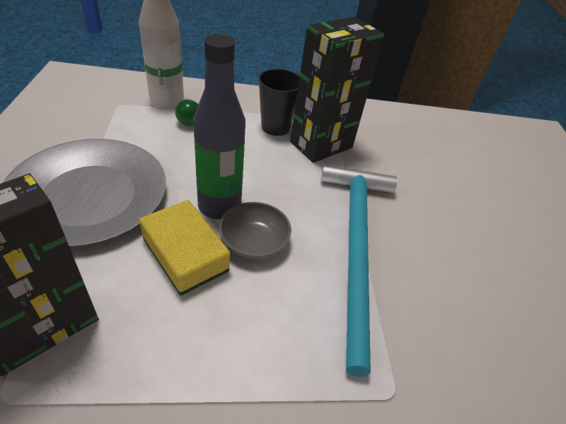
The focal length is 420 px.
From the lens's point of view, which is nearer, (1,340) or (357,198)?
(1,340)

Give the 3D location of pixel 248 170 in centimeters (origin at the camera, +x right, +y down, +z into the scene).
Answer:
(-5.2, -6.3, 63.8)

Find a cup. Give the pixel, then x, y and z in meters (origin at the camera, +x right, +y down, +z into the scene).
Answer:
[276, 100], at (-0.009, -0.173, 0.650)

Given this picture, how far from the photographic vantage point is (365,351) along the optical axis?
426 millimetres

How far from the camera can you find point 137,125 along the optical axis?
686mm

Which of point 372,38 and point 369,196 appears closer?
point 372,38

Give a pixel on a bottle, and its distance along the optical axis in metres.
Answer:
[218, 132], 0.462 metres

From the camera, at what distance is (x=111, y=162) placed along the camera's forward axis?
60.7cm

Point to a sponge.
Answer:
(185, 246)

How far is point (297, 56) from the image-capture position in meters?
2.492

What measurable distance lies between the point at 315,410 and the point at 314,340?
0.235ft

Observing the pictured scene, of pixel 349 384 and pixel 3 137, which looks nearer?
pixel 349 384

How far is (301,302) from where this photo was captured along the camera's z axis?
0.487 m

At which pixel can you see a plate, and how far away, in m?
(96, 186), 0.575 m

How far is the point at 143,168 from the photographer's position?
0.598m

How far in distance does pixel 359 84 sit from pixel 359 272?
28.1 centimetres

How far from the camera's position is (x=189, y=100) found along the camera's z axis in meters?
0.677

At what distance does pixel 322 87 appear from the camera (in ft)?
1.908

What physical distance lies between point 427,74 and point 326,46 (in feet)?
5.337

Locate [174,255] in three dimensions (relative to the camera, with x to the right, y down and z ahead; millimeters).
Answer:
(-121, 49, 467)

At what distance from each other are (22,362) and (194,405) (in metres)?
0.171
